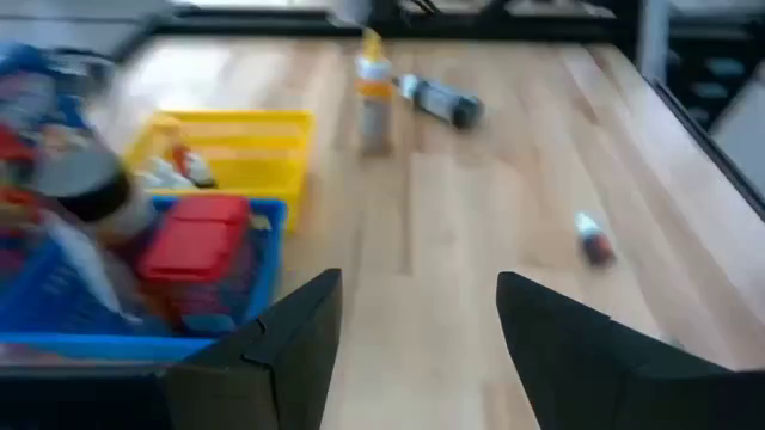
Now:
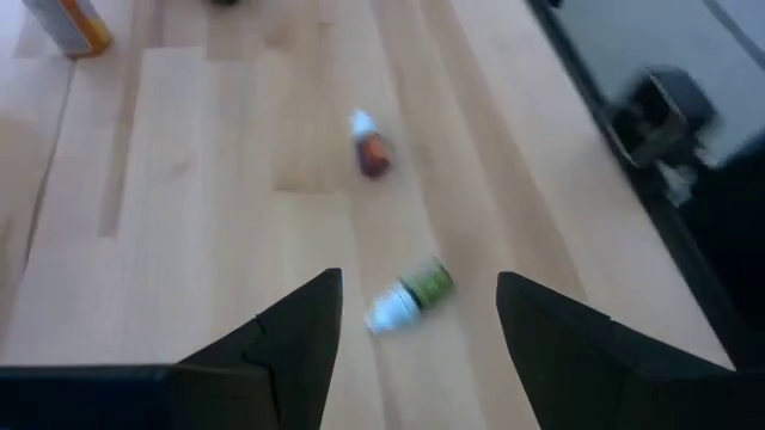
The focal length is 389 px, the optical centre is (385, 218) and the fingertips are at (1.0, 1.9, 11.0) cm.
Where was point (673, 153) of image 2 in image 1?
out of view
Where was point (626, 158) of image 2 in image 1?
out of view
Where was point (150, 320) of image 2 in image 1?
[442, 343]
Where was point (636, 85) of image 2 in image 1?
out of view
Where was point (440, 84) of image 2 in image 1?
[640, 204]
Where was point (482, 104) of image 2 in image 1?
[679, 225]
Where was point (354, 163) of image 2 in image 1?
[579, 253]
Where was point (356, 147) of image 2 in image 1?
[583, 241]
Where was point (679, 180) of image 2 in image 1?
out of view
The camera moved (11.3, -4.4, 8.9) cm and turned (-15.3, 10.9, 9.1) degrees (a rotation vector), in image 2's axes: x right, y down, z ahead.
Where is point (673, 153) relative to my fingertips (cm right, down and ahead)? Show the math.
Same point in image 1: out of view, so can't triangulate
Depth by eye ≈ 22.8 cm
Right of the camera ≈ 17.1 cm
Down from the camera ≈ -3.9 cm
Offset = (right, down, depth) - fingertips = (17.1, -3.9, 22.8) - (1.0, 1.9, 11.0) = (16.1, -5.8, 11.8) cm
Between the fingers? no
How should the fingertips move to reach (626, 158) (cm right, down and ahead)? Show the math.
Same point in image 1: out of view, so can't triangulate
Depth by eye ≈ 25.5 cm
Right of the camera ≈ 16.0 cm
Down from the camera ≈ -4.0 cm
Offset = (right, down, depth) - fingertips = (16.0, -4.0, 25.5) - (1.0, 1.9, 11.0) = (15.0, -5.9, 14.5) cm
Between the fingers? no
